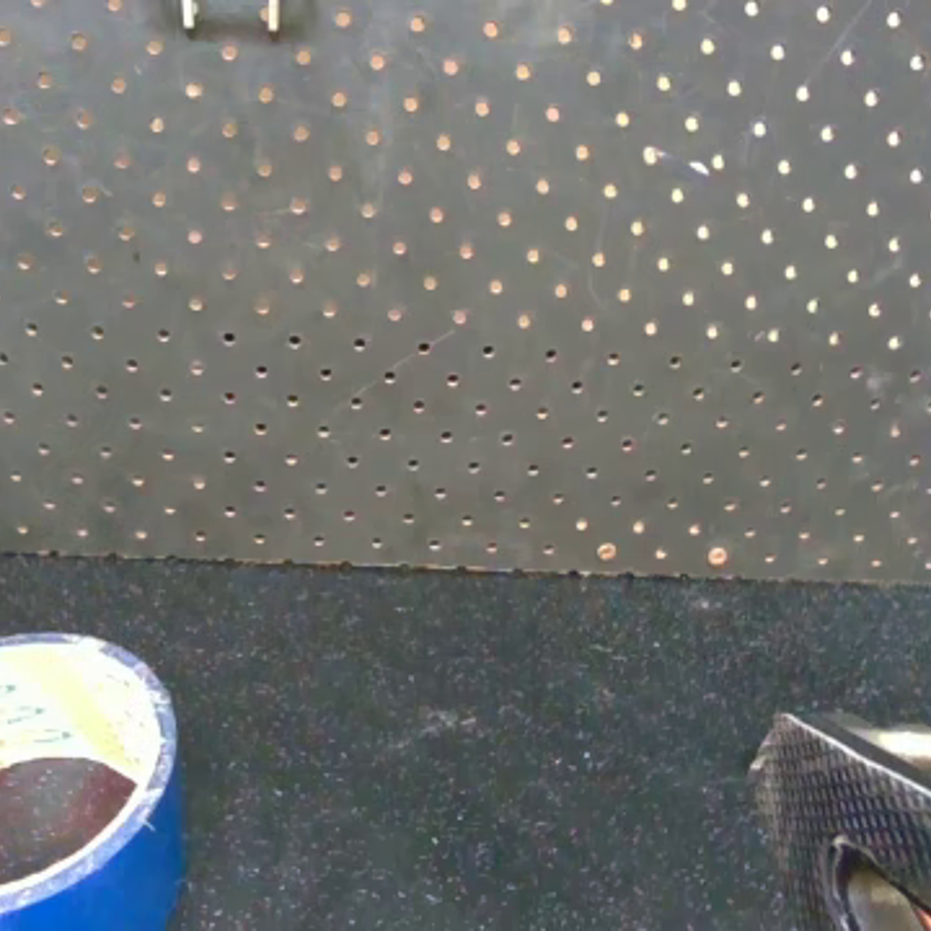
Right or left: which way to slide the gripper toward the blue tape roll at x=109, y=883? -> That's left.
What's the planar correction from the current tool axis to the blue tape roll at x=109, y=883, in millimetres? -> You'd move 62mm left and 106mm down.
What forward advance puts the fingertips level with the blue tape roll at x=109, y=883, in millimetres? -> 55mm along the approach axis.
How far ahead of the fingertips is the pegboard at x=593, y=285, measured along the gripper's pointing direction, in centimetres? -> Estimated 25.1cm.
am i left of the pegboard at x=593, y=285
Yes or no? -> yes
